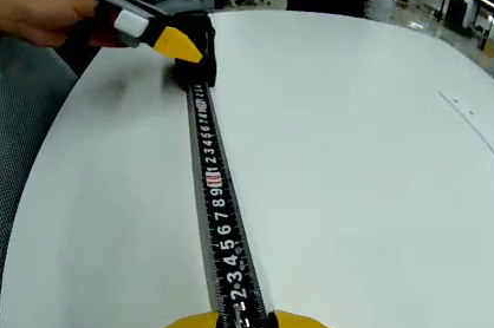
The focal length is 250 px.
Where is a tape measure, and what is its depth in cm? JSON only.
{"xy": [227, 258], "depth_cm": 14.0}
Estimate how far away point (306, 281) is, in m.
0.137
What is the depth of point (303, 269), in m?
0.141
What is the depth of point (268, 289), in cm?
13.5
